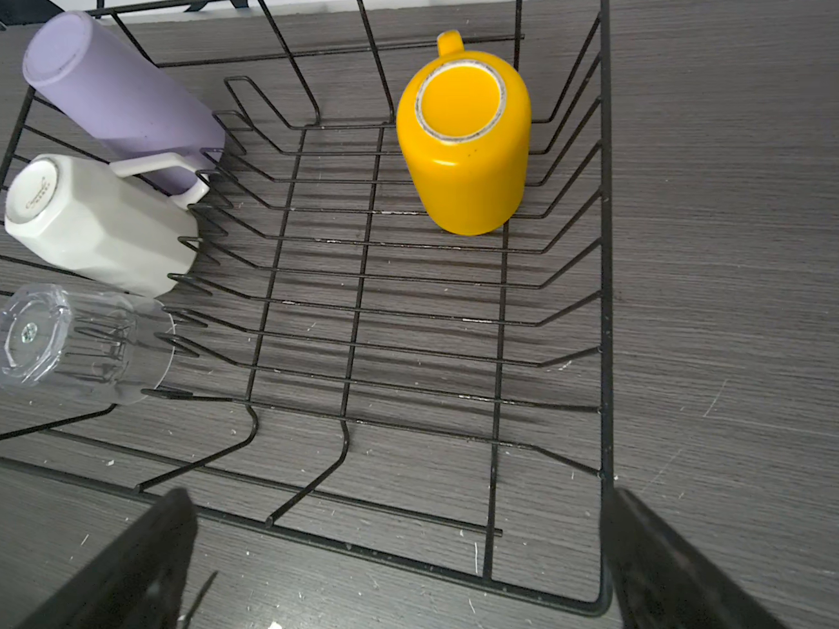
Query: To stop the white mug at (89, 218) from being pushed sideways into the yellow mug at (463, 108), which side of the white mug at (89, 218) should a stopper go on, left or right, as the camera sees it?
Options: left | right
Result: right
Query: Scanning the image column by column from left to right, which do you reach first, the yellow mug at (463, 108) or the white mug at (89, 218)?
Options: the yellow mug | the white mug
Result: the white mug
